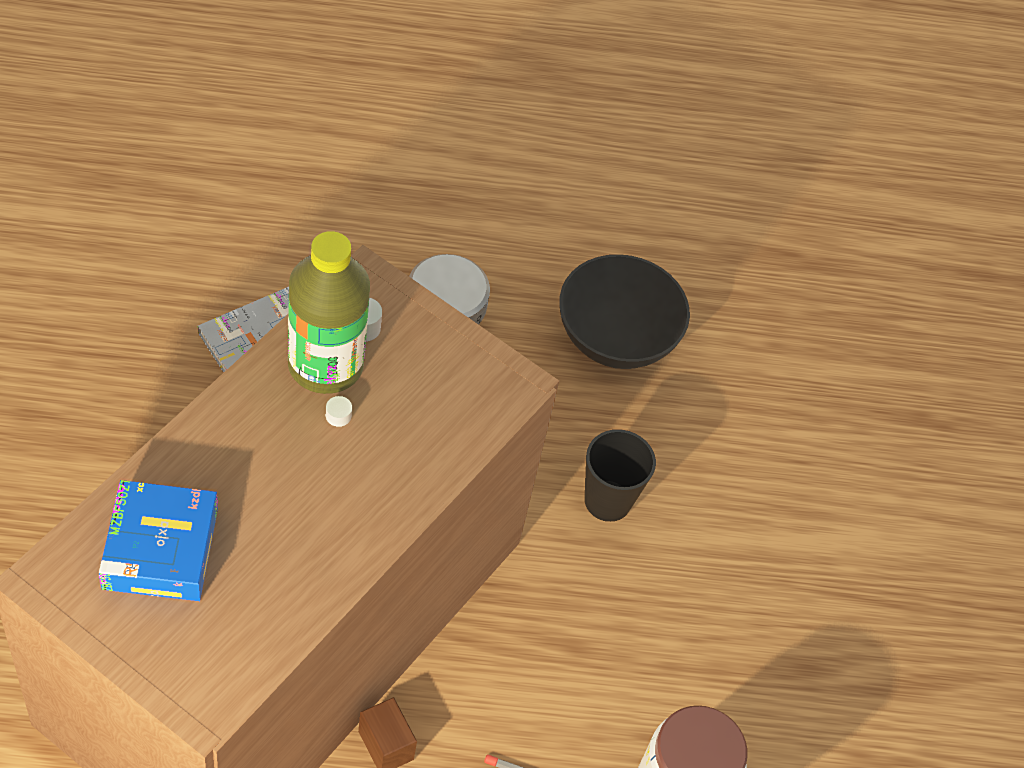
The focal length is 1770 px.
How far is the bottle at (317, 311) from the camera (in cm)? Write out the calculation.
Real size ≈ 6.2 cm
Endpoints: (288, 310), (367, 314)
Size in the image = sqrt((367 - 288)^2 + (314 - 310)^2) = 79 px
Depth = focal length * real size / size in the image = 1770 * 6.2 / 79 = 138.9 cm
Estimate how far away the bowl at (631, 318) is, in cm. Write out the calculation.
Real size ≈ 13.0 cm
Endpoints: (579, 266), (667, 354)
Size in the image = sqrt((667 - 579)^2 + (354 - 266)^2) = 124 px
Depth = focal length * real size / size in the image = 1770 * 13.0 / 124 = 185.6 cm
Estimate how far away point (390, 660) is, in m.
1.55
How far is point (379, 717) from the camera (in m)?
1.54
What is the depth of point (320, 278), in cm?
135.0
